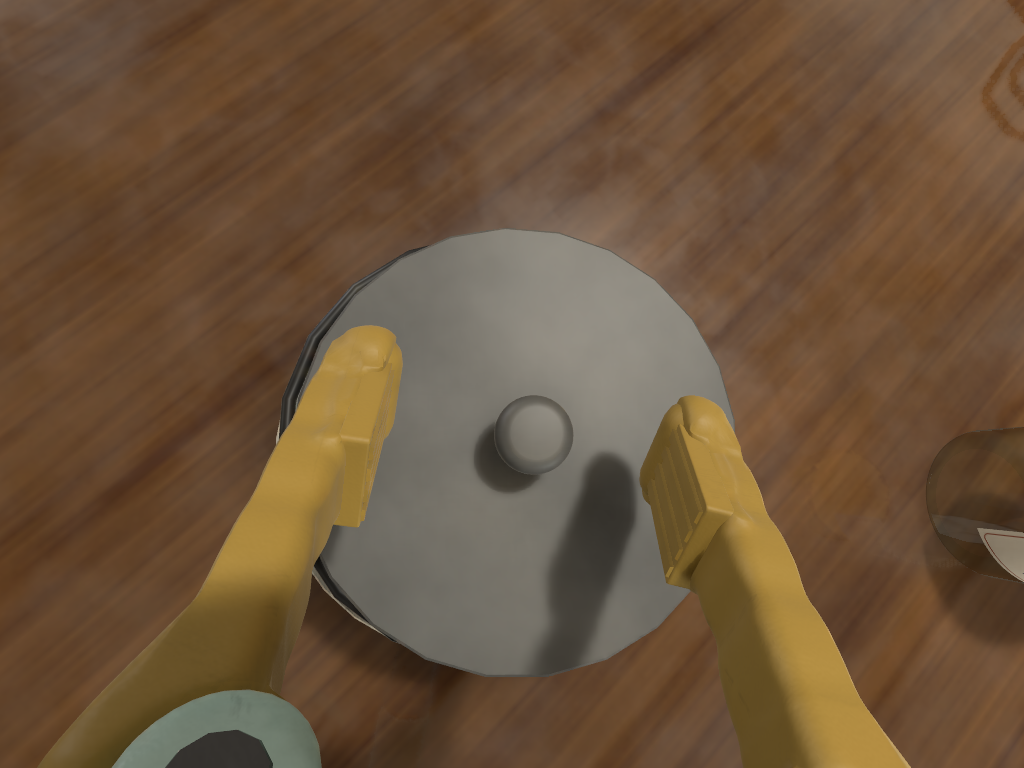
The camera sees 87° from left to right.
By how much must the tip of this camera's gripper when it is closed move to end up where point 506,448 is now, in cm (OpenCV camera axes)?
(-0.5, 0.9, 1.1)

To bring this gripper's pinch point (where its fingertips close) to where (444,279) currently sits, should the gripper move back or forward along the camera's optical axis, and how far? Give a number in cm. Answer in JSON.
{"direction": "forward", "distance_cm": 3.8}

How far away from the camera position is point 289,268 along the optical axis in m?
0.273

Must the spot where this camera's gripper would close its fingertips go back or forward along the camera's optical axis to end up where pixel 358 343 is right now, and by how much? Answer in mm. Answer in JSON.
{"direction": "back", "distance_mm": 18}

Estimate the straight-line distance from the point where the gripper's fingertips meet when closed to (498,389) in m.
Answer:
0.036

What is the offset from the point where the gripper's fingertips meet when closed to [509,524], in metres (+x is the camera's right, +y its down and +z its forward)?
(-0.005, 0.034, 0.029)

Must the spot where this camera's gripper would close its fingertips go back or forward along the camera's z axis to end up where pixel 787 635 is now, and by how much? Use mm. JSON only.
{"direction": "back", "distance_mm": 55}

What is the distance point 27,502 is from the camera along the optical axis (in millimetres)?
241

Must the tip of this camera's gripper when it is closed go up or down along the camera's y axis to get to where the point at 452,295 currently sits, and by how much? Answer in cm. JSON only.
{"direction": "up", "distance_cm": 3.6}

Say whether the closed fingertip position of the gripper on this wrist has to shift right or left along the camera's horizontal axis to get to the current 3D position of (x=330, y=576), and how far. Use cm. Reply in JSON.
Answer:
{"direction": "left", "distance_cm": 5.6}

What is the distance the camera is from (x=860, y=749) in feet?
0.220

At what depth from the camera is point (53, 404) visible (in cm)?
24.9

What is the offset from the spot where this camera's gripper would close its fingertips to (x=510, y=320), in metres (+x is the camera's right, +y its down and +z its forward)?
(-0.004, -0.028, 0.039)

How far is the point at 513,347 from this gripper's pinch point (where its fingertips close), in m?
0.042

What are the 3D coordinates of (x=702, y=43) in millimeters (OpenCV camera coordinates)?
(115, -206, 329)

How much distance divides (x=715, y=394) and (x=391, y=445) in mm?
105

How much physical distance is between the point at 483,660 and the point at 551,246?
0.129 metres

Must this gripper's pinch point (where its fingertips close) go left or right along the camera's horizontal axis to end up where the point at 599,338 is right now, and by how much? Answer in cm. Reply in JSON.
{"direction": "right", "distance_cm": 2.5}

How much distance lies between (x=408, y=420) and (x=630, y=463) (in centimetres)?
7.1

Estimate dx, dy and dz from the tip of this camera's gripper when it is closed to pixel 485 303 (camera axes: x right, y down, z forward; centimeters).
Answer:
(-1.2, -3.4, 3.9)
